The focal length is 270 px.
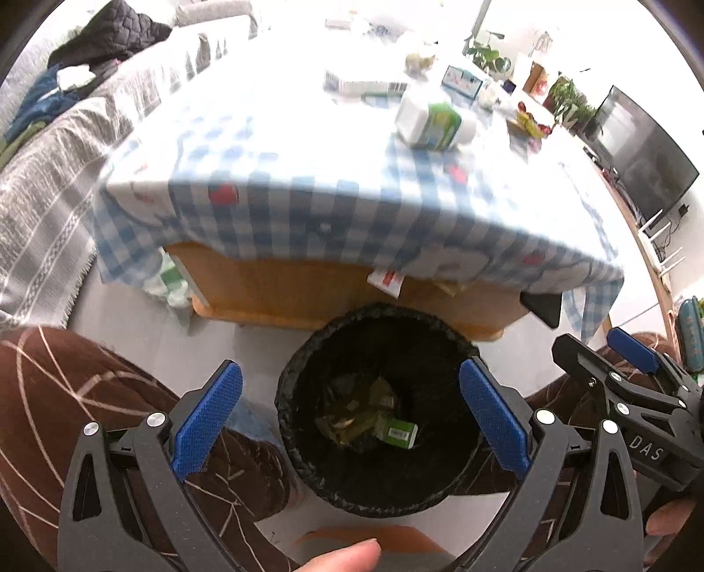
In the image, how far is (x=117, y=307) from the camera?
52.5cm

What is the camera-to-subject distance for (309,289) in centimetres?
33.7

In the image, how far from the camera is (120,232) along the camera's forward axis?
180 millimetres

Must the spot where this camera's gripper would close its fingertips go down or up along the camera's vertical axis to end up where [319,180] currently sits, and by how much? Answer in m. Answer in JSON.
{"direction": "up", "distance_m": 0.107}

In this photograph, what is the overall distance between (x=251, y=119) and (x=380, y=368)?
450 millimetres

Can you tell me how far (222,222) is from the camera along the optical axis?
0.188m

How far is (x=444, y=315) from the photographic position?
0.403m

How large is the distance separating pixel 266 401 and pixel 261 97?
539 millimetres

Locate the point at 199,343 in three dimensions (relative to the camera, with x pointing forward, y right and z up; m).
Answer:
(0.542, -0.341, -0.125)

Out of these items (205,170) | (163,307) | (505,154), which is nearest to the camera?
(205,170)

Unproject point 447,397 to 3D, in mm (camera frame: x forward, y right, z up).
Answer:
(395, 159, -176)

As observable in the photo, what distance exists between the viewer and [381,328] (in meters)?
0.388

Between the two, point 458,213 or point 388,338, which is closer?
point 458,213

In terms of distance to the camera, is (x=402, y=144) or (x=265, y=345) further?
(x=265, y=345)

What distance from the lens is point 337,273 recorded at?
300 mm

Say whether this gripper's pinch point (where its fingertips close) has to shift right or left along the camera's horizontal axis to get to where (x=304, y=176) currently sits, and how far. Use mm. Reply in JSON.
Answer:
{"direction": "left", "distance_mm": 30}

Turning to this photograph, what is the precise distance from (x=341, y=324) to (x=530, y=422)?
28.6cm

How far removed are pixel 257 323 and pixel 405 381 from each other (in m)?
0.285

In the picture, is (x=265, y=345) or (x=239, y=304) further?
(x=265, y=345)

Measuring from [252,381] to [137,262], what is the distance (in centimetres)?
39.3

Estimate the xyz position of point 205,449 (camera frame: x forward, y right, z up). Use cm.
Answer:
(7.0, -4.9, -5.4)

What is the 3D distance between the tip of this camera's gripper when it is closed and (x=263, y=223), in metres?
0.121

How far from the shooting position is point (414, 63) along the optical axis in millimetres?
321

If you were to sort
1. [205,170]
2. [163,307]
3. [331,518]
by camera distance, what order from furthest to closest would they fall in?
[163,307] > [331,518] > [205,170]

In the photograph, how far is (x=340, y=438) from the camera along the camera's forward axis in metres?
0.441

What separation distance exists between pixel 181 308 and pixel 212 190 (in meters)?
0.455

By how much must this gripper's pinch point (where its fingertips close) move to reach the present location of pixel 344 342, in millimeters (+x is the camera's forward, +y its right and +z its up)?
(261, -8, -43)
